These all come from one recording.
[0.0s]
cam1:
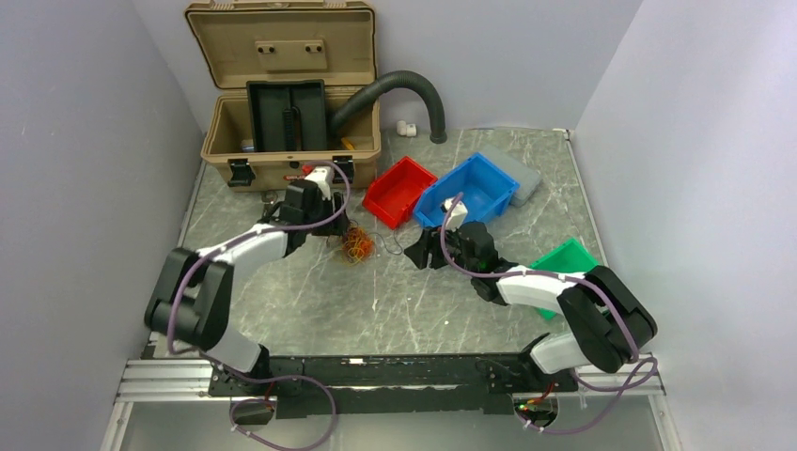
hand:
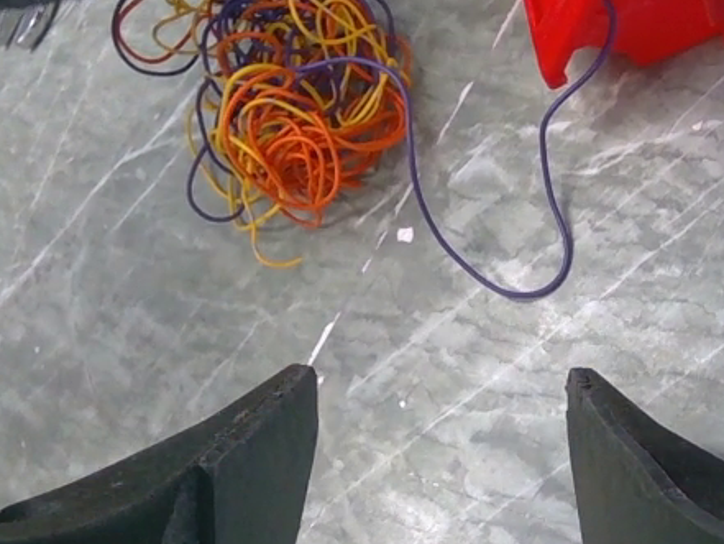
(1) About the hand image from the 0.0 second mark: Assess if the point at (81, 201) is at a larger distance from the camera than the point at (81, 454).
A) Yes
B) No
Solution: A
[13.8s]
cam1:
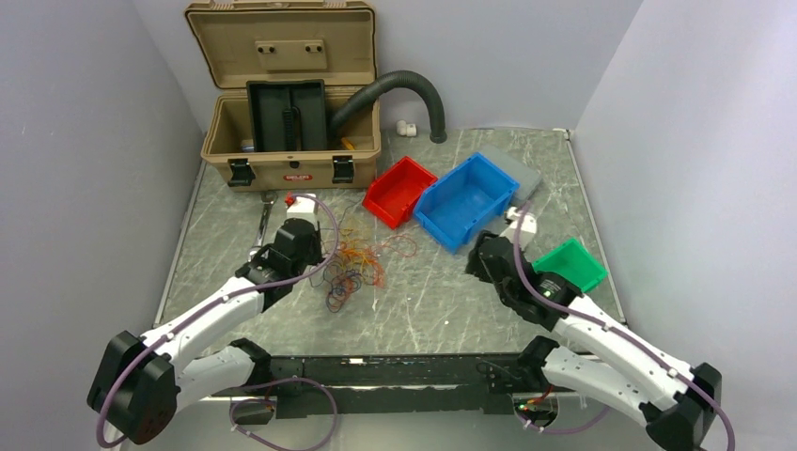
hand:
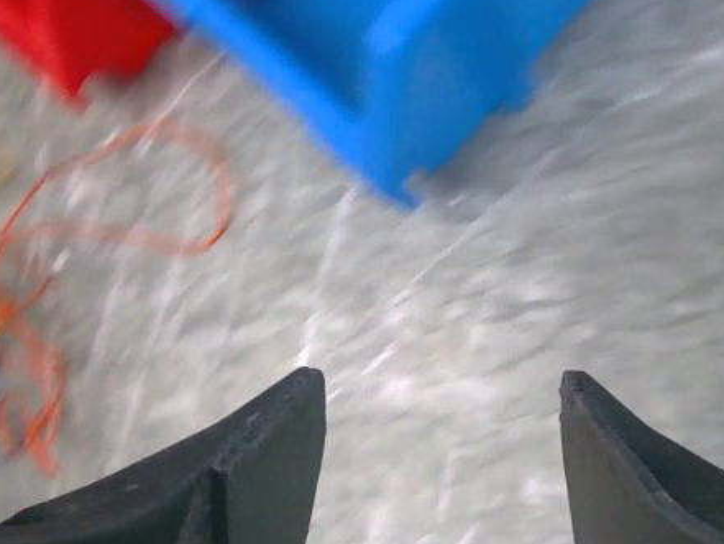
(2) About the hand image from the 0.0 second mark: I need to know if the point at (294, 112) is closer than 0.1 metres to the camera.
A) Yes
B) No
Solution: B
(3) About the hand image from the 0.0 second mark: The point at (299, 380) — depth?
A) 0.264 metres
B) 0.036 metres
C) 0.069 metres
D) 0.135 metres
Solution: D
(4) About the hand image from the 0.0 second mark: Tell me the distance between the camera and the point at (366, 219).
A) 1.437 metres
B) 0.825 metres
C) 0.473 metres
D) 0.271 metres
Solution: D
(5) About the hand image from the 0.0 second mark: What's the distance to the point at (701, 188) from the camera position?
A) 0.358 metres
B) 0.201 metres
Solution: B
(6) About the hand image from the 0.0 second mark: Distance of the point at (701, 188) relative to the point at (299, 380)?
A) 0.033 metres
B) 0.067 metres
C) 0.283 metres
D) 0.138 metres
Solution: D
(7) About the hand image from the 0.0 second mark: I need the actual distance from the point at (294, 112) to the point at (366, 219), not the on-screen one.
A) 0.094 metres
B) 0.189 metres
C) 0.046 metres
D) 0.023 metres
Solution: C
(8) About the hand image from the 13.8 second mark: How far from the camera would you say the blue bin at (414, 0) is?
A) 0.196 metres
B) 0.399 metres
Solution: A
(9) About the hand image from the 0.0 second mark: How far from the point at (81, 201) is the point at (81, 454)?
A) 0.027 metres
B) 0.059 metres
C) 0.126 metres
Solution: C
